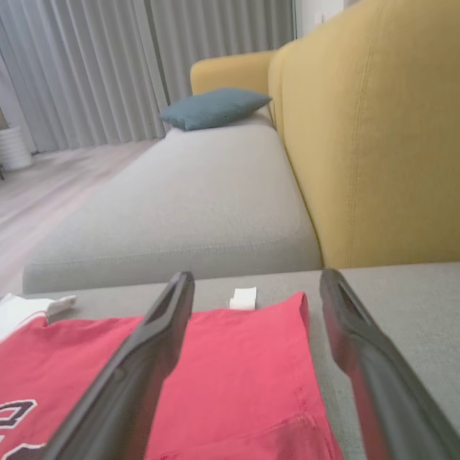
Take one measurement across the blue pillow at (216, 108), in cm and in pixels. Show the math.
True size ≈ 54.2 cm
Opposite edges: (165, 122), (266, 95)
Size in the image = sqrt((266 - 165)^2 + (122 - 95)^2) = 105 px
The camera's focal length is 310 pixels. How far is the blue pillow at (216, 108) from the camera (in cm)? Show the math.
Depth = focal length * true size / size in the image = 310 * 54.2 / 105 = 160.0 cm
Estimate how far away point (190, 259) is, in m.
0.534
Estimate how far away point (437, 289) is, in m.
0.327
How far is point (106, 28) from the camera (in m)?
2.999
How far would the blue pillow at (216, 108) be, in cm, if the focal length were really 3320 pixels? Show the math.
Depth = focal length * true size / size in the image = 3320 * 54.2 / 105 = 1713.8 cm
